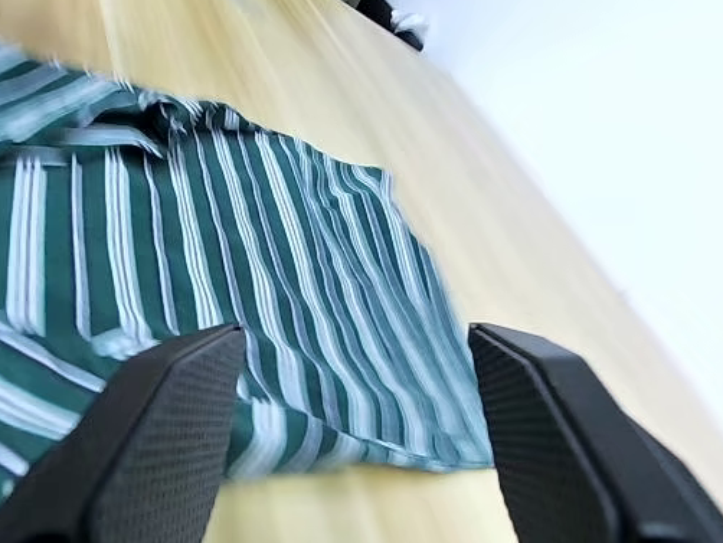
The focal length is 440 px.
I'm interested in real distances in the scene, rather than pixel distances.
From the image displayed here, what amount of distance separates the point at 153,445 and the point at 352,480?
145mm

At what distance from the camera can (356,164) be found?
0.409 metres

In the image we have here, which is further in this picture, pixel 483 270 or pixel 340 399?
pixel 483 270

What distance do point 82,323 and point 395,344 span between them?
16.6 centimetres

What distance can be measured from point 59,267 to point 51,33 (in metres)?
0.193

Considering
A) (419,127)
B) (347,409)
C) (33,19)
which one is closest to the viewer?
(347,409)

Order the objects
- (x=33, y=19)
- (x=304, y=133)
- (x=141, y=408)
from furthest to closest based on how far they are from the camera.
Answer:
(x=304, y=133)
(x=33, y=19)
(x=141, y=408)

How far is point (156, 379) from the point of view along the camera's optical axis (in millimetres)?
69

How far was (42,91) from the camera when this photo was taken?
0.723 ft

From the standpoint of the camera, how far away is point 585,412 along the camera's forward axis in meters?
0.062

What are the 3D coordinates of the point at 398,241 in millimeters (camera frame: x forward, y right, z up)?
(354, 30, 24)

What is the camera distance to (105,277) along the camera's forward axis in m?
0.181

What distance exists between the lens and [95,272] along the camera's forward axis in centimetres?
18.0

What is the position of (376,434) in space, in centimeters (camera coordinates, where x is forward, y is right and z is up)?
(20.6, 0.7, -7.8)

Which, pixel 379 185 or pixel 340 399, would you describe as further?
pixel 379 185

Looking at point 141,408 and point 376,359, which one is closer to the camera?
point 141,408

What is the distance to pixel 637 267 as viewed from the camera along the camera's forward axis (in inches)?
27.19

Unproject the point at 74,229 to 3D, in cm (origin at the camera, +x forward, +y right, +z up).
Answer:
(18.7, -12.3, 1.8)

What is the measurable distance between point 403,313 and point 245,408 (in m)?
0.148

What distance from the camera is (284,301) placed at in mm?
235

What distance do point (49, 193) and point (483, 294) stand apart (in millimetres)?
323

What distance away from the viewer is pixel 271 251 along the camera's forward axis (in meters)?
0.257

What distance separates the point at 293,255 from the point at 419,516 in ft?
0.515
